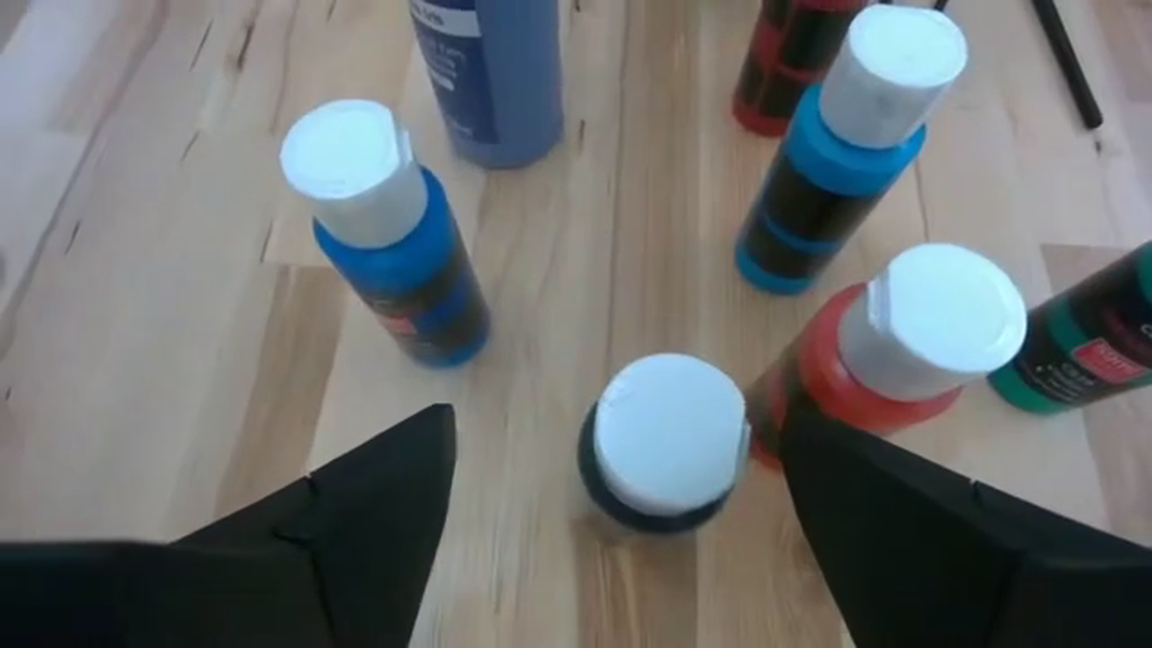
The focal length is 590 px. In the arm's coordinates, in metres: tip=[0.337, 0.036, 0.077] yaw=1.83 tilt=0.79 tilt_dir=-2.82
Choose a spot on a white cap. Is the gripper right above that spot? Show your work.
White cap: pixel (666, 441)
Going straight down, the gripper lands at: (634, 431)
Offset right in the image: about 0.005 m
Offset up in the image: about -0.003 m
Image right, in the arm's axes = (cos(yaw), sin(yaw)) = (cos(1.83), sin(1.83)) = (-0.256, 0.967)
Image up, in the arm's axes = (-sin(yaw), cos(yaw)) = (-0.967, -0.256)
Move = offset right * image right + offset up * image up = 0.005 * (-0.256, 0.967) + (-0.003) * (-0.967, -0.256) = (0.002, 0.006) m
New position = tip + move = (0.337, 0.036) + (0.002, 0.006) = (0.339, 0.042) m
Distance to move = sqrt(0.002^2 + 0.006^2) = 0.006 m
Lined up (within 0.02 m)? 0.006 < 0.02, so yes
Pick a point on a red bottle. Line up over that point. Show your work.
Red bottle: pixel (891, 351)
Going straight down, the gripper lands at: (634, 431)
Offset right in the image: about 0.049 m
Offset up in the image: about 0.014 m
Image right, in the arm's axes = (cos(yaw), sin(yaw)) = (cos(1.83), sin(1.83)) = (-0.256, 0.967)
Image up, in the arm's axes = (-sin(yaw), cos(yaw)) = (-0.967, -0.256)
Move = offset right * image right + offset up * image up = 0.049 * (-0.256, 0.967) + 0.014 * (-0.967, -0.256) = (-0.026, 0.044) m
New position = tip + move = (0.337, 0.036) + (-0.026, 0.044) = (0.311, 0.080) m
Distance to move = sqrt((-0.026)^2 + 0.044^2) = 0.051 m
Lined up before the move (within 0.02 m)? 0.051 >= 0.02, so no
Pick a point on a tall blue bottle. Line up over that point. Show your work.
Tall blue bottle: pixel (488, 74)
Going straight down, the gripper lands at: (634, 431)
Offset right in the image: about -0.043 m
Offset up in the image: about 0.128 m
Image right, in the arm's axes = (cos(yaw), sin(yaw)) = (cos(1.83), sin(1.83)) = (-0.256, 0.967)
Image up, in the arm's axes = (-sin(yaw), cos(yaw)) = (-0.967, -0.256)
Move = offset right * image right + offset up * image up = -0.043 * (-0.256, 0.967) + 0.128 * (-0.967, -0.256) = (-0.113, -0.074) m
New position = tip + move = (0.337, 0.036) + (-0.113, -0.074) = (0.224, -0.038) m
Distance to move = sqrt((-0.113)^2 + (-0.074)^2) = 0.135 m
Lined up before the move (within 0.02 m)? 0.135 >= 0.02, so no
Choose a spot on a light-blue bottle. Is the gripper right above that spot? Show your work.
Light-blue bottle: pixel (846, 144)
Going straight down, the gripper lands at: (634, 431)
Offset right in the image: about 0.056 m
Offset up in the image: about 0.076 m
Image right, in the arm's axes = (cos(yaw), sin(yaw)) = (cos(1.83), sin(1.83)) = (-0.256, 0.967)
Image up, in the arm's axes = (-sin(yaw), cos(yaw)) = (-0.967, -0.256)
Move = offset right * image right + offset up * image up = 0.056 * (-0.256, 0.967) + 0.076 * (-0.967, -0.256) = (-0.088, 0.035) m
New position = tip + move = (0.337, 0.036) + (-0.088, 0.035) = (0.249, 0.071) m
Distance to move = sqrt((-0.088)^2 + 0.035^2) = 0.095 m
Lined up (within 0.02 m)? 0.095 >= 0.02, so no
